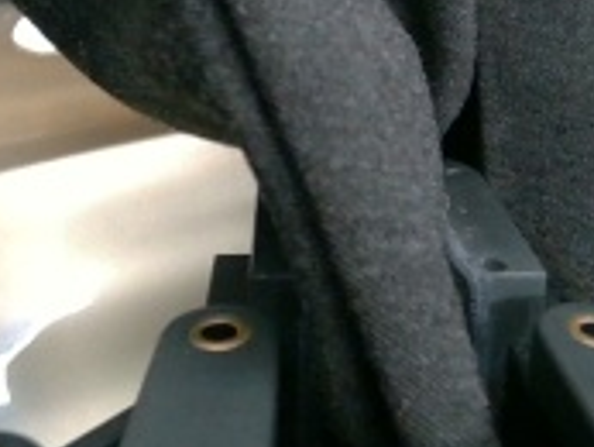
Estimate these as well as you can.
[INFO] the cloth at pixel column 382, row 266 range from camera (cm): 7.1
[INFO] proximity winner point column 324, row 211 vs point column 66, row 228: point column 324, row 211
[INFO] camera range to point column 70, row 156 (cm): 30.4
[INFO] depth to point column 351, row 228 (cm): 7.0
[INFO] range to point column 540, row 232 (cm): 11.4
